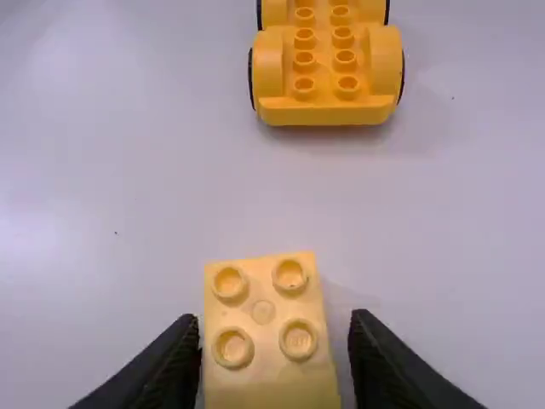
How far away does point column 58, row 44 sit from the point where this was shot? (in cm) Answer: about 19.6cm
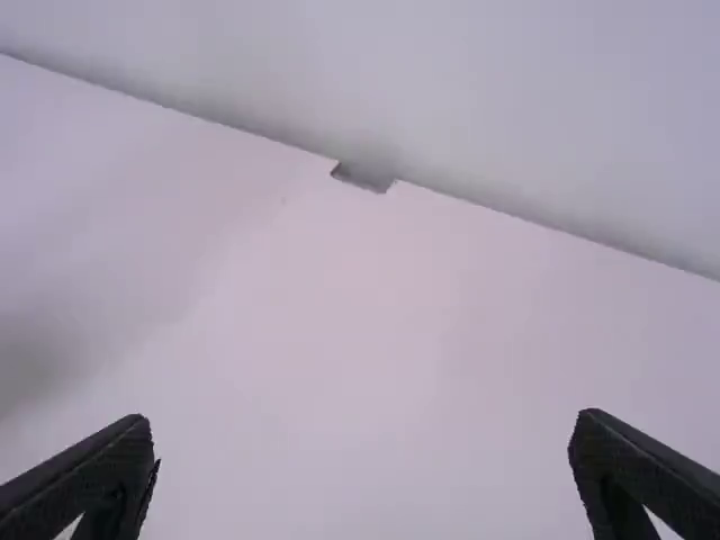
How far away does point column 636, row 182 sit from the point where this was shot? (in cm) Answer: about 39.6cm
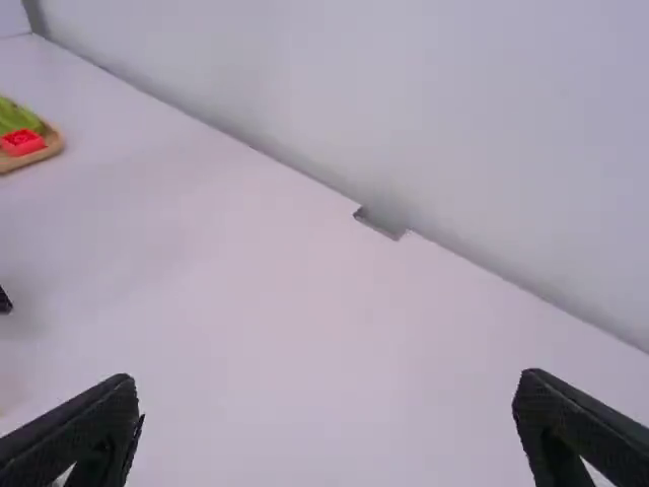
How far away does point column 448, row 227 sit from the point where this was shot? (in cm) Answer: about 48.9cm
